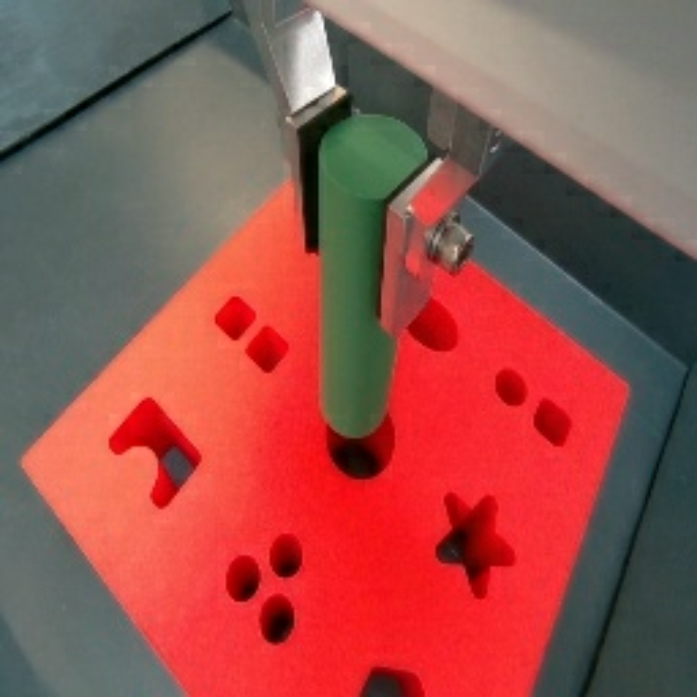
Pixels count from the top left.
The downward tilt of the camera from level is 58 deg.
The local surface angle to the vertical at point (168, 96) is 90 deg.
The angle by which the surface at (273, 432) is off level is 0 deg.
